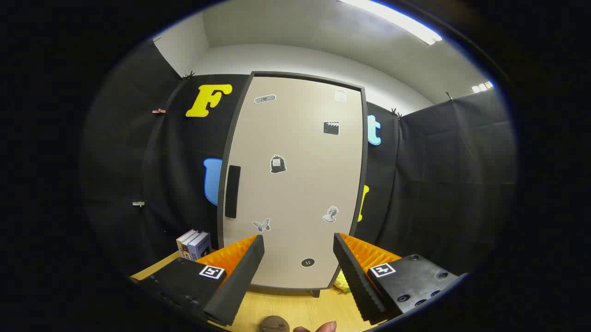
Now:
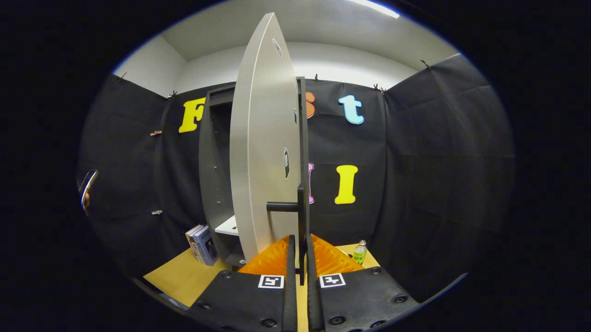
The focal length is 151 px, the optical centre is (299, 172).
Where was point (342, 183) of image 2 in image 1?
hidden
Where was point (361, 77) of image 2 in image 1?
[379, 99]
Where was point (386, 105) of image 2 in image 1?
[400, 130]
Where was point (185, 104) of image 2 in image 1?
[201, 87]
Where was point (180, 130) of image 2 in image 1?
[187, 113]
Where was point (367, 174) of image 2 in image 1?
[374, 196]
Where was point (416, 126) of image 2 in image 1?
[427, 154]
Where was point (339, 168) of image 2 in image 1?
hidden
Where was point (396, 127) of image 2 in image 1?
[408, 153]
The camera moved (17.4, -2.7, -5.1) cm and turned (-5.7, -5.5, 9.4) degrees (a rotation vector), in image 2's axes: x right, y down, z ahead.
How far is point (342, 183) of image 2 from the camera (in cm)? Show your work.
Same point in image 1: hidden, so can't triangulate
Depth by eye: about 101.6 cm
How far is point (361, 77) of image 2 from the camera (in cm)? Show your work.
Same point in image 1: (379, 99)
Lens distortion: too large to triangulate
Depth by eye: about 97.9 cm
